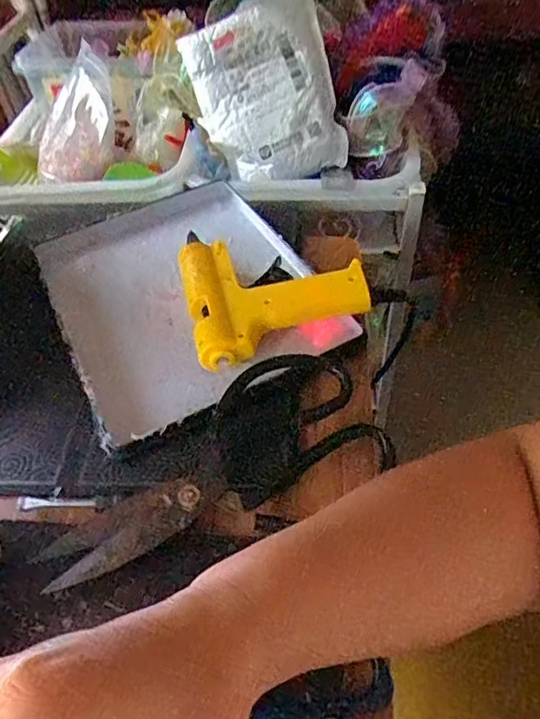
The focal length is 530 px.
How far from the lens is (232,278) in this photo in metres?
0.39

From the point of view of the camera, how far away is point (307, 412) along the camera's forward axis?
13.03 inches

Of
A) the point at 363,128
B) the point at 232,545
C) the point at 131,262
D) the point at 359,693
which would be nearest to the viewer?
the point at 359,693

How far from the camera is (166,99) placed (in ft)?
1.87

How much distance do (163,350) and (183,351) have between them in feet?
0.05

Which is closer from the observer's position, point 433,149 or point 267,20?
point 267,20

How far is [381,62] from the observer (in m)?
0.53

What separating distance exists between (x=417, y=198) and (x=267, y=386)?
290 mm

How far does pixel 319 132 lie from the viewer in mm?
520

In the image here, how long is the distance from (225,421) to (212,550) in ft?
0.25

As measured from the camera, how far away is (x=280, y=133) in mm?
524

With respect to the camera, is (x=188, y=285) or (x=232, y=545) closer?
(x=232, y=545)

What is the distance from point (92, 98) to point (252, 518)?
1.413ft

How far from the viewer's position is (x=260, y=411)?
33.2 cm

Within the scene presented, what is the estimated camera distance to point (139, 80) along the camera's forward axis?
1.991 feet

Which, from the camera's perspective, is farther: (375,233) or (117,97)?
(117,97)

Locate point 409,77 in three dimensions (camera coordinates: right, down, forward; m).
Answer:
(0.140, -0.284, 0.535)

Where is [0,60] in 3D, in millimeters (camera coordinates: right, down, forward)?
(-381, -423, 753)

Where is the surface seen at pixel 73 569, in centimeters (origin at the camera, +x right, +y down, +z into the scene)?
(-10.3, 11.0, 28.0)

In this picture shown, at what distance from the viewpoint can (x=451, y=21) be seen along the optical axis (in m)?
0.58

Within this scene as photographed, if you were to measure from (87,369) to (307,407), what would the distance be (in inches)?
5.90

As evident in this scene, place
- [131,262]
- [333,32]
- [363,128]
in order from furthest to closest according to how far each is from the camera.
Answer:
1. [333,32]
2. [363,128]
3. [131,262]

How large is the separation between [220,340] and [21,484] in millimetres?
150
